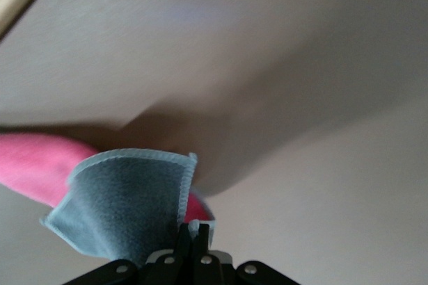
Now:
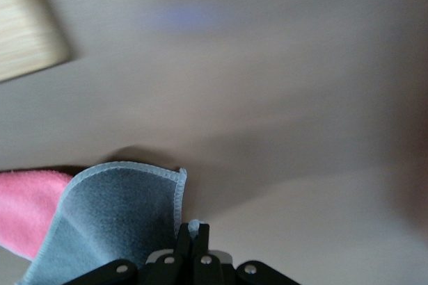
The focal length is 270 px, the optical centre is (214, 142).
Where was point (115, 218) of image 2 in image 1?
moved
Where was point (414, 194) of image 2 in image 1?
out of view
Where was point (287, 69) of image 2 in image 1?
out of view
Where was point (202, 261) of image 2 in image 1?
on the gripper
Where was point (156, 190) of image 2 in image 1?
moved
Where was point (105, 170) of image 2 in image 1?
moved
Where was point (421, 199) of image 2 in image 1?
out of view
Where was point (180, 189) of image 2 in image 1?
moved
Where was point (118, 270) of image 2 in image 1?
on the gripper
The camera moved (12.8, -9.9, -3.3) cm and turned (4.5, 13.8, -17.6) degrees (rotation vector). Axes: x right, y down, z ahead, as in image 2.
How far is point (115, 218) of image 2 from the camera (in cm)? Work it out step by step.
Match in image 1: it moved, so can't triangulate
Depth ≈ 16.1 cm
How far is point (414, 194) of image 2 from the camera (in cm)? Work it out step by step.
Match in image 1: out of view, so can't triangulate
Depth ≈ 22.2 cm
